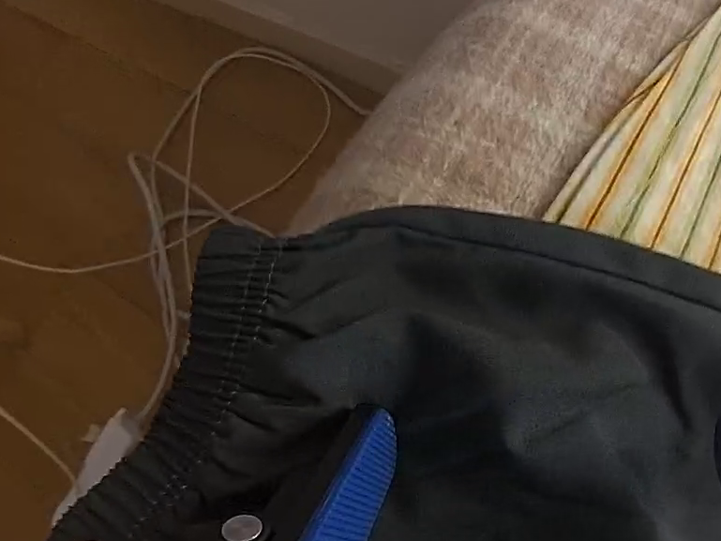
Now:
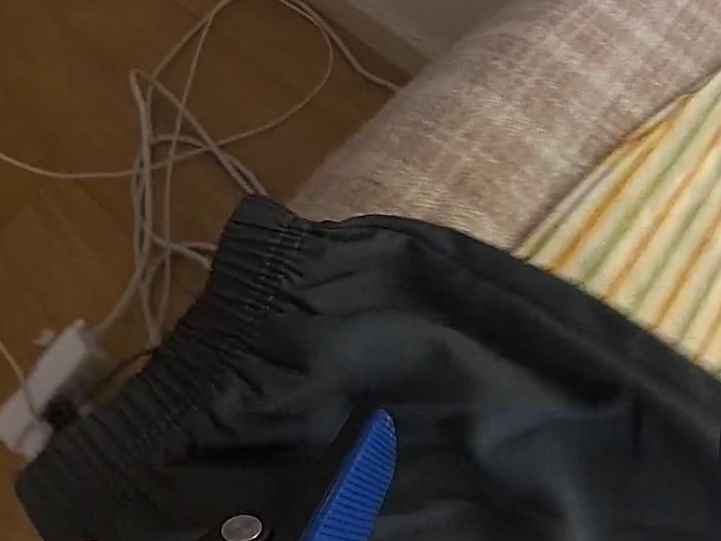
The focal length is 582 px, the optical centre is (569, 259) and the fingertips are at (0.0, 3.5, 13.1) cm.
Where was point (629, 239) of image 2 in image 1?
[655, 197]
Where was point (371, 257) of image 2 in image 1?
[356, 259]
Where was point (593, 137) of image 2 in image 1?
[594, 101]
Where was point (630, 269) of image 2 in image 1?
[663, 227]
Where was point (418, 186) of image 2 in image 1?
[412, 185]
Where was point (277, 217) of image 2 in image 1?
[249, 241]
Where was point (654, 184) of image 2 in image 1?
[670, 136]
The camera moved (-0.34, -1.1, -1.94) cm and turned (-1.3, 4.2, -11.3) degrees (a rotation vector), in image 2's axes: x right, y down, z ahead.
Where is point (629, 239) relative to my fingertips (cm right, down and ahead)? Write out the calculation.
In image 1: (655, 197)
Lens distortion: small
With the camera's turn undone = (655, 197) rotated by (1.3, -4.2, 11.3) degrees = (624, 198)
Disparity in y = 198 − 239 = -41 px
Pixels from centre = 198 − 259 = -61 px
Depth = (focal length × move down − pixels from centre × move ahead) ÷ disparity = (582 × (-1.1) − (-61) × (-1.94)) ÷ (-41) = (-640.2 − 118.34) ÷ (-41) = -758.54 ÷ (-41) = 18.5 cm
Right of the camera = (x − centre x) × depth ÷ focal length = (629 − 569) × 18.5 ÷ 582 = 1.9 cm
Down from the camera = (y − centre y) × depth ÷ focal length = (239 − 259) × 18.5 ÷ 582 = -0.6 cm
Offset = (right, down, depth) − fingertips = (1.9, -0.6, 18.5) − (0.0, 3.5, 13.1) = (1.9, -4.1, 5.4) cm
Between the fingers? no
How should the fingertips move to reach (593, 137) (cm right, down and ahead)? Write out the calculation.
In image 1: (594, 101)
Lens distortion: small
With the camera's turn undone = (594, 101) rotated by (1.3, -4.2, 11.3) degrees = (584, 91)
Disparity in y = 91 − 137 = -46 px
Pixels from centre = 91 − 259 = -168 px
Depth = (focal length × move down − pixels from centre × move ahead) ÷ disparity = (582 × (-1.1) − (-168) × (-1.94)) ÷ (-46) = (-640.2 − 325.92) ÷ (-46) = -966.12 ÷ (-46) = 21.0 cm
Right of the camera = (x − centre x) × depth ÷ focal length = (593 − 569) × 21.0 ÷ 582 = 0.9 cm
Down from the camera = (y − centre y) × depth ÷ focal length = (137 − 259) × 21.0 ÷ 582 = -4.4 cm
Offset = (right, down, depth) − fingertips = (0.9, -4.4, 21.0) − (0.0, 3.5, 13.1) = (0.9, -7.9, 7.9) cm
Between the fingers? no
